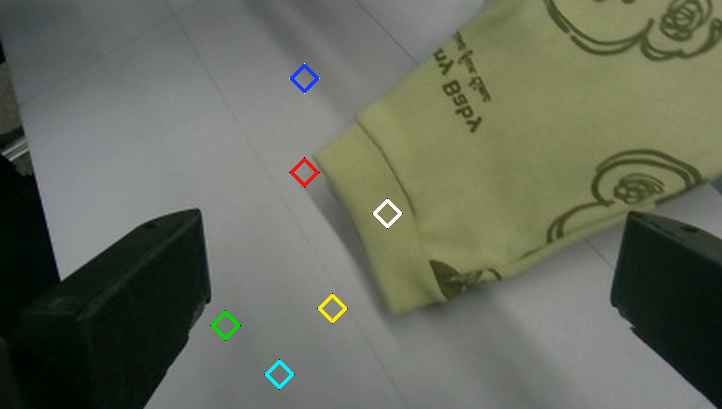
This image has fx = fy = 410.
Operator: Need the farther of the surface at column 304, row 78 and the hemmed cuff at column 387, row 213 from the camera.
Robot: The surface at column 304, row 78.
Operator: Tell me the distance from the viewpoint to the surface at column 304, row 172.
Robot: Around 19.2 cm.
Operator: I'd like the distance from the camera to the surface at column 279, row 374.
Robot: Around 16.0 cm.
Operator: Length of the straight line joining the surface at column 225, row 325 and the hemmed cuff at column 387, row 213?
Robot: Around 8.4 cm.
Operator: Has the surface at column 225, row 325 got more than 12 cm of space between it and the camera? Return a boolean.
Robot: True
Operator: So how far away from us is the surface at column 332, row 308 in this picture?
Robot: Around 16.6 cm.
